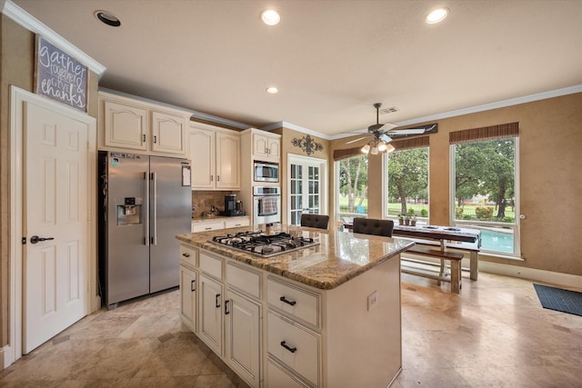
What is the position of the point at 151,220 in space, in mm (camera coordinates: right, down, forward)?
(-1697, 321, 2990)

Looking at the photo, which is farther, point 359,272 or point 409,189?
point 409,189

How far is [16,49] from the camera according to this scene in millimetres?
1944

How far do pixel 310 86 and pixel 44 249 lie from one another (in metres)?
3.24

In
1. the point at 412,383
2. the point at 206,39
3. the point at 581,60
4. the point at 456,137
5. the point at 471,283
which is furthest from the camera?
the point at 456,137

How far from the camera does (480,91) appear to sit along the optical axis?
3.36m

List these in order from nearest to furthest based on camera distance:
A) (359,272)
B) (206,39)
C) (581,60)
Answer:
(359,272), (206,39), (581,60)

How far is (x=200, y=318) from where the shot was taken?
198cm

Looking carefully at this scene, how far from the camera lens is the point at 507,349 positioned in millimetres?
2051

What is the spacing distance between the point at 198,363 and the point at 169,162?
91.0 inches

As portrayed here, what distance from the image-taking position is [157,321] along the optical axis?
8.28 feet

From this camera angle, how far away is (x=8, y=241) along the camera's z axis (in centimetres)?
189

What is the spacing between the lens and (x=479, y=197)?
4.10 m

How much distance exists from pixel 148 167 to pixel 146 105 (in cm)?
81

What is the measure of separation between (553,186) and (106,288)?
5.89 m

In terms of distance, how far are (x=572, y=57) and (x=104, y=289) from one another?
562cm

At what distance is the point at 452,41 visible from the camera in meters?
2.21

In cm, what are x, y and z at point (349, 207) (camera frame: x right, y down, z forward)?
(138, 32, 577)

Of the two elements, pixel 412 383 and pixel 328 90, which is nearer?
pixel 412 383

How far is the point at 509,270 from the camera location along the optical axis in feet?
12.4

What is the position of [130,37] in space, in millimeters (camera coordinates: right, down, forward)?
(-1422, -1386, 2180)

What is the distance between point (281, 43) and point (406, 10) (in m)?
1.05

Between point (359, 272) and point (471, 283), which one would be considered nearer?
point (359, 272)
